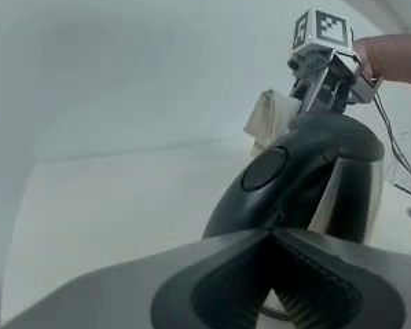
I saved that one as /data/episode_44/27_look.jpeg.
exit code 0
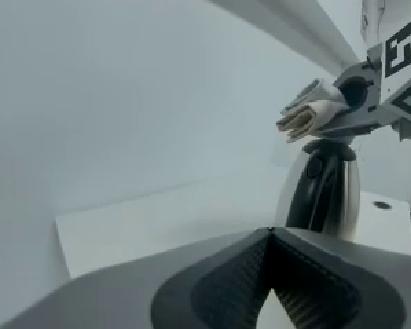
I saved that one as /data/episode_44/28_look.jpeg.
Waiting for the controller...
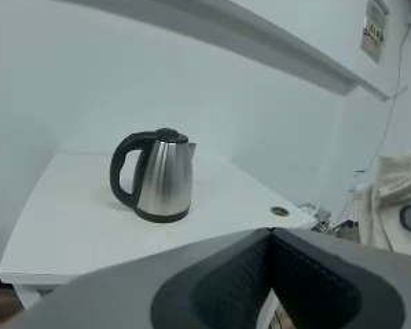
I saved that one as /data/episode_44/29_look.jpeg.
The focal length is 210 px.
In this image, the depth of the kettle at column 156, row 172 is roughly 507mm.
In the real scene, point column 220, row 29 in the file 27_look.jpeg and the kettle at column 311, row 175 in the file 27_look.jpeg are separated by 442mm, point to point.
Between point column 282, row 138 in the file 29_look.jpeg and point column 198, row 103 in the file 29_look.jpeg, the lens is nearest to point column 198, row 103 in the file 29_look.jpeg.
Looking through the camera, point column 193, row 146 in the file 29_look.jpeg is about 570mm away.
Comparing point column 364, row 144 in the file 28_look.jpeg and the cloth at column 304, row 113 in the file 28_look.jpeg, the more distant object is point column 364, row 144 in the file 28_look.jpeg.
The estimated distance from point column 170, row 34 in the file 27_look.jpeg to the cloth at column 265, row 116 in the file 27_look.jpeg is 302mm.
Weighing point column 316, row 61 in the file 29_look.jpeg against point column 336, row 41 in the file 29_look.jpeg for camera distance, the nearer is point column 336, row 41 in the file 29_look.jpeg.
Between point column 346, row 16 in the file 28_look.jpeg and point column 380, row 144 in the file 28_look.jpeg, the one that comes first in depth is point column 346, row 16 in the file 28_look.jpeg.
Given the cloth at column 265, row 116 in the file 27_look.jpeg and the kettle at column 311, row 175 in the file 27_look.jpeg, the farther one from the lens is the cloth.
